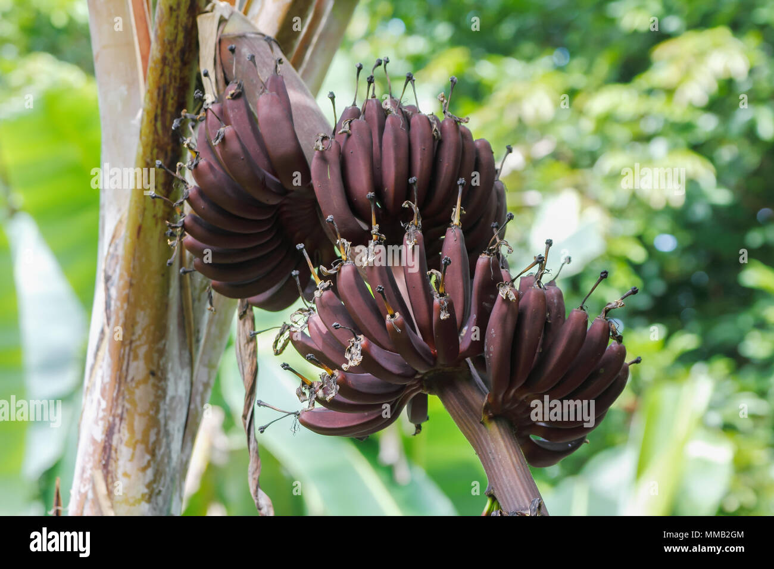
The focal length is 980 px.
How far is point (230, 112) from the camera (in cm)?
104.1
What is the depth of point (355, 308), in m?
0.925
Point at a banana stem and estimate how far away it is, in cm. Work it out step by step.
Pixel: (488, 440)
Opposite edges: (445, 371), (542, 515)
Span in pixels = √((542 - 445)² + (515 - 371)²) = 174 px
True span ≈ 16.6 cm
Depth = focal length × true span / span in pixels = 980 × 16.6 / 174 = 93.5 cm
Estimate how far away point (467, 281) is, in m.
0.946
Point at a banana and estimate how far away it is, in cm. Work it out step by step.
Pixel: (418, 278)
Opposite edges: (409, 179), (431, 346)
Span in pixels = √((431 - 409)² + (346 - 179)²) = 168 px
True span ≈ 16.0 cm
Depth = focal length × true span / span in pixels = 980 × 16.0 / 168 = 93.3 cm
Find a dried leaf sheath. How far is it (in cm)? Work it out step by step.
Pixel: (250, 402)
Opposite edges: (242, 300), (262, 515)
Span in pixels = √((262 - 242)² + (515 - 300)²) = 216 px
True span ≈ 24.8 cm
Depth = focal length × true span / span in pixels = 980 × 24.8 / 216 = 112.5 cm
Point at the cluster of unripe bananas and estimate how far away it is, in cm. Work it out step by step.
Pixel: (378, 297)
Opposite edges: (185, 115), (603, 417)
Span in pixels = √((603 - 185)² + (417 - 115)²) = 516 px
True span ≈ 52.3 cm
Depth = focal length × true span / span in pixels = 980 × 52.3 / 516 = 99.3 cm
